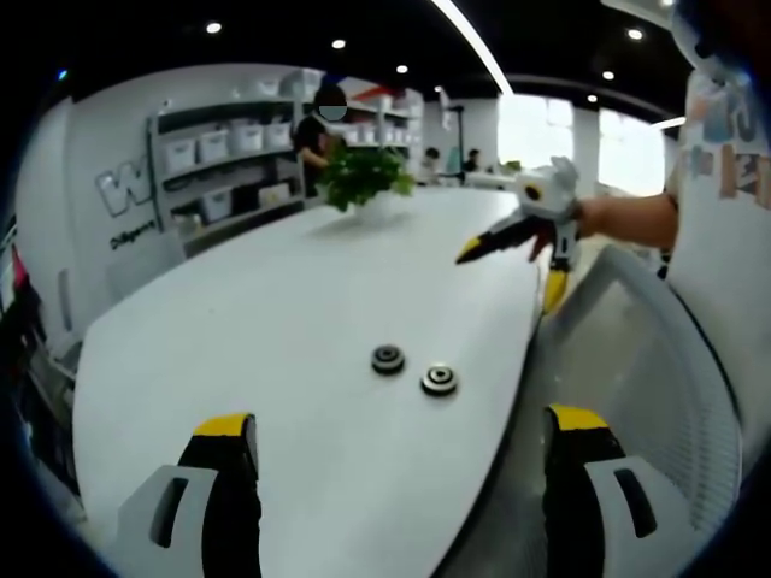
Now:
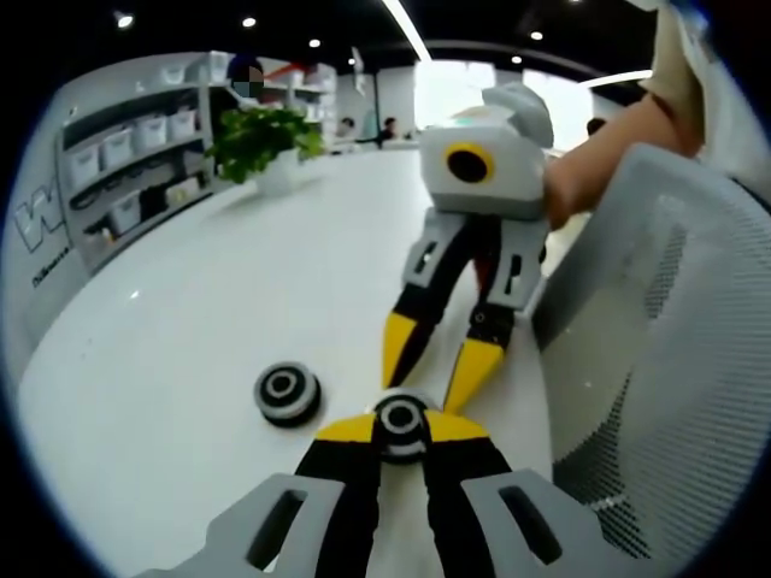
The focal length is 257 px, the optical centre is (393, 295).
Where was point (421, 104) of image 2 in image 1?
[503, 138]
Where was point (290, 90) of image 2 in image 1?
[380, 115]
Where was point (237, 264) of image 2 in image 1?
[349, 282]
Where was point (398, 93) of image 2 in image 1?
[482, 125]
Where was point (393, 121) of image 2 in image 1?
[476, 152]
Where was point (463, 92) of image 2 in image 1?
[543, 128]
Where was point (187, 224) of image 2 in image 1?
[292, 234]
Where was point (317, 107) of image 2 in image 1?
[404, 132]
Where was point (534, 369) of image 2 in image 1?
[517, 373]
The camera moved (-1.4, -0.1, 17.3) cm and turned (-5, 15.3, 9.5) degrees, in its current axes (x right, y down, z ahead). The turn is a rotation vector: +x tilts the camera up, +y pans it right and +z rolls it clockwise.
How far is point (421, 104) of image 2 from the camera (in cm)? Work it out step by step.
Same point in image 1: (503, 138)
Lens distortion: too large to triangulate
Depth by eye ≈ 383.0 cm
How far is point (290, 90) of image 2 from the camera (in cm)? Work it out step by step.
Same point in image 1: (380, 115)
Lens distortion: too large to triangulate
Depth by eye ≈ 222.2 cm
